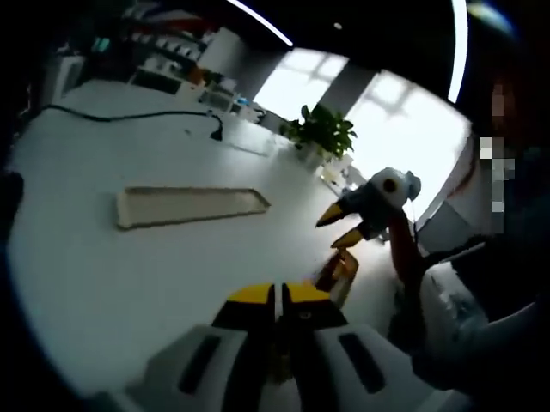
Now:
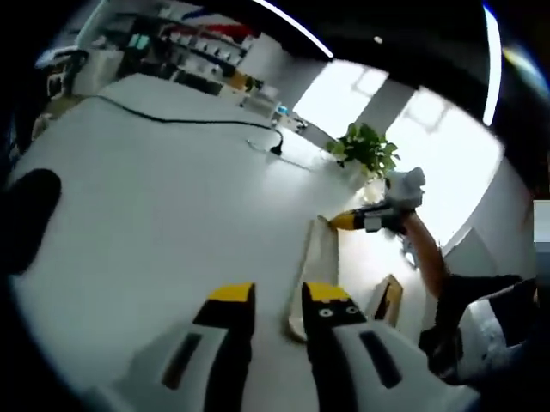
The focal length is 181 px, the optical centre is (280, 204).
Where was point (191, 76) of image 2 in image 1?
[150, 75]
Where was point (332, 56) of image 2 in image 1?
[292, 45]
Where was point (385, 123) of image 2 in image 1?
[345, 106]
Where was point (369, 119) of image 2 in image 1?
[326, 103]
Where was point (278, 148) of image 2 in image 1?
[218, 133]
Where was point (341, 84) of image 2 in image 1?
[301, 72]
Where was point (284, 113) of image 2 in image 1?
[244, 105]
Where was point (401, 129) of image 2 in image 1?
[362, 111]
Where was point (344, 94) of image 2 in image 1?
[303, 82]
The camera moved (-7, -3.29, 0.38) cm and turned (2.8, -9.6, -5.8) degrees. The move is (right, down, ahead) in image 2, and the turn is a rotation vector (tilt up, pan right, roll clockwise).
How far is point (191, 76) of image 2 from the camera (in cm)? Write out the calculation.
In image 1: (150, 75)
Lens distortion: too large to triangulate
Estimated depth ~ 255.3 cm
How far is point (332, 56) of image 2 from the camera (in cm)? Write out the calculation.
In image 1: (292, 45)
Lens distortion: too large to triangulate
Estimated depth ~ 315.1 cm
